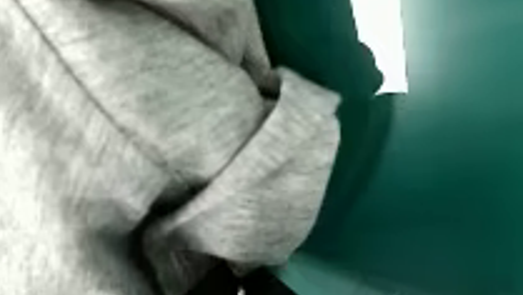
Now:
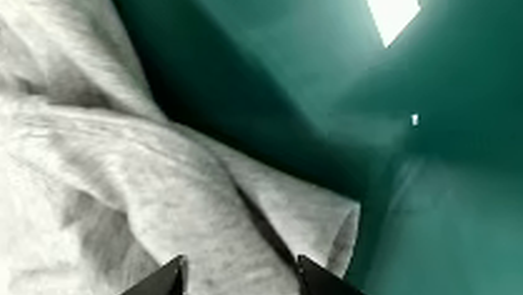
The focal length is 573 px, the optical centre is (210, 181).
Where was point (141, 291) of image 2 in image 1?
on the gripper
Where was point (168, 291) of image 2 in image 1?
on the gripper
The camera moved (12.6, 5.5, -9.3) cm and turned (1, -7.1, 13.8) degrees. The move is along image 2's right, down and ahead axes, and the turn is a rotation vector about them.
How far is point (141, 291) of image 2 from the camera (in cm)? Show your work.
Match in image 1: it moves with the camera, so can't triangulate
Depth ≈ 16.4 cm
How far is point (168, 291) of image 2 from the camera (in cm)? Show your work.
Match in image 1: it moves with the camera, so can't triangulate
Depth ≈ 16.7 cm
